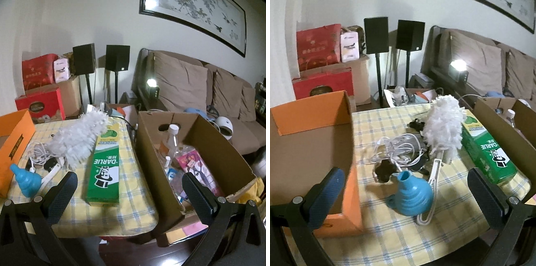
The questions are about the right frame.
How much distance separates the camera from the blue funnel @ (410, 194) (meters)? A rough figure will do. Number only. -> 0.19
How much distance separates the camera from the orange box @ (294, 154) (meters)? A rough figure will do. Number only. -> 0.29
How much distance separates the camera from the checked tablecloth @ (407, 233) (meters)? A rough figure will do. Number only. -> 0.18
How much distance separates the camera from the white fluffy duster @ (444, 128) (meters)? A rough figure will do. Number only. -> 0.26
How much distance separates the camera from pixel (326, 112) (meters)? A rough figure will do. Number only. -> 0.35
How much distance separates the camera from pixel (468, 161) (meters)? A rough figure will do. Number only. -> 0.30
